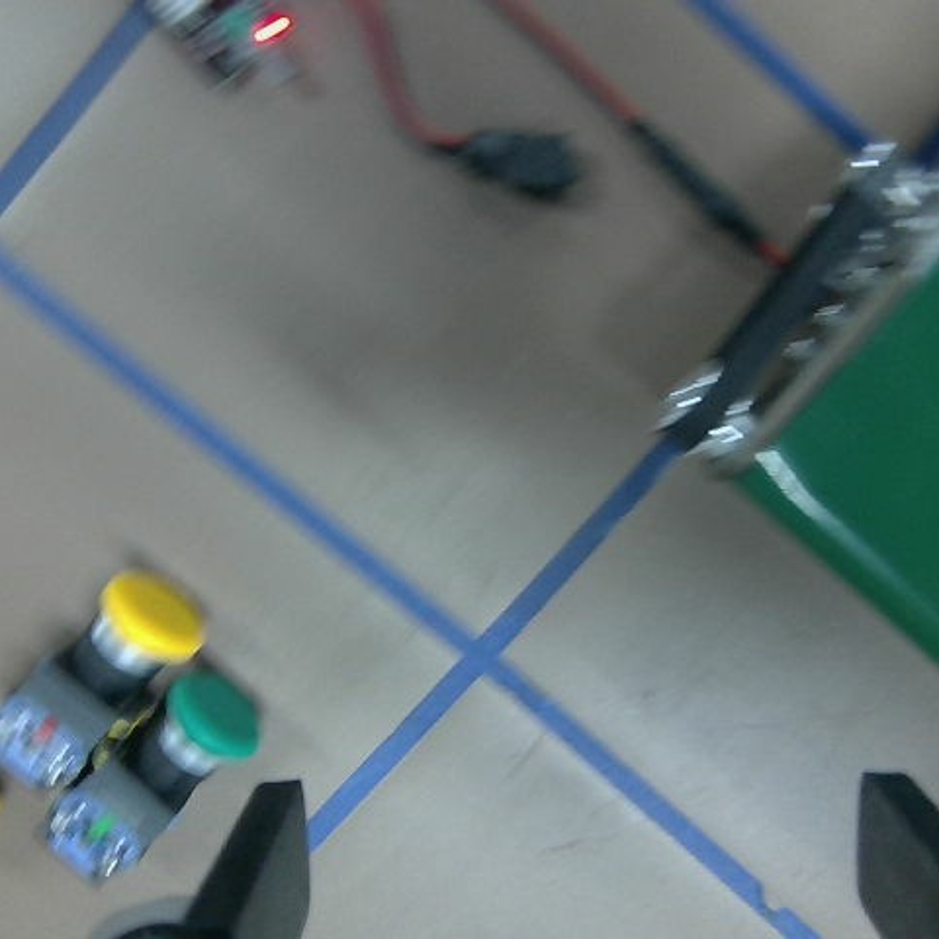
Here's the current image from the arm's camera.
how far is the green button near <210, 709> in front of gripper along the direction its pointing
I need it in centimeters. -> I'd say 16.1 cm.
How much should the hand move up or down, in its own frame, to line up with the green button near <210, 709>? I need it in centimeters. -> For the arm to point straight at the green button near <210, 709>, its up/down shift in the tool frame is 4.6 cm down.
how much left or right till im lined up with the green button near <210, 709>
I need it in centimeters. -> Roughly 11.9 cm to the left for the green button near <210, 709>.
